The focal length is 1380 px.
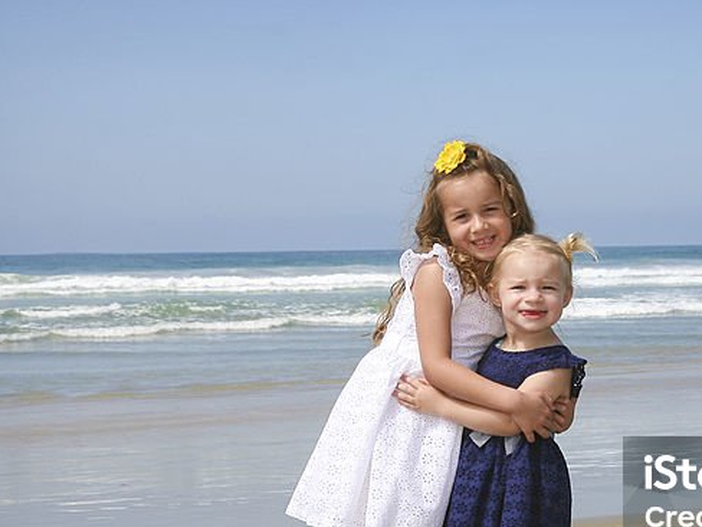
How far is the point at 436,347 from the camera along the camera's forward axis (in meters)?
3.52

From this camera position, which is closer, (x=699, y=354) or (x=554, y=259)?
(x=554, y=259)

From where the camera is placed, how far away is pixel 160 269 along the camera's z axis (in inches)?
1774

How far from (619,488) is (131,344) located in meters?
12.0

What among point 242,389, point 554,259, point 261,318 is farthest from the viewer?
point 261,318

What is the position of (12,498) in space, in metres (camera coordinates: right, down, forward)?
(-1.75, 1.23, 7.32)

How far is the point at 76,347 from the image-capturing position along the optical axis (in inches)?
706

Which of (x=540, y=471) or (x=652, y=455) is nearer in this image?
(x=540, y=471)

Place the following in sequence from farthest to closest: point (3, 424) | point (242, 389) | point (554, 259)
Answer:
point (242, 389) → point (3, 424) → point (554, 259)

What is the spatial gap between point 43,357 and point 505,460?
1351 centimetres

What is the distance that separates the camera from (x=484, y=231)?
360 cm

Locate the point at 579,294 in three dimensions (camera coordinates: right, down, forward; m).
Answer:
(4.88, 0.66, 29.28)

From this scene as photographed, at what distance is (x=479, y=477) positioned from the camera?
3.50 m

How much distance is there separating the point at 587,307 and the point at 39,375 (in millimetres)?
12961

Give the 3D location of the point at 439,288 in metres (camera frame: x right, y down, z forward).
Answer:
(0.23, 0.06, 3.54)

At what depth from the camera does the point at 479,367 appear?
3.61m

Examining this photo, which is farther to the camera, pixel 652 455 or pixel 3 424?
pixel 3 424

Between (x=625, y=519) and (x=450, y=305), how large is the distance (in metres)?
3.19

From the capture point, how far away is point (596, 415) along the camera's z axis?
9.71 m

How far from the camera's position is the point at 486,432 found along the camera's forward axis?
3.47 m

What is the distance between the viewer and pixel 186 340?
19152 millimetres

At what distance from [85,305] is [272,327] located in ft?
20.2

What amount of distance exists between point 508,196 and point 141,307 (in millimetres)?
22039
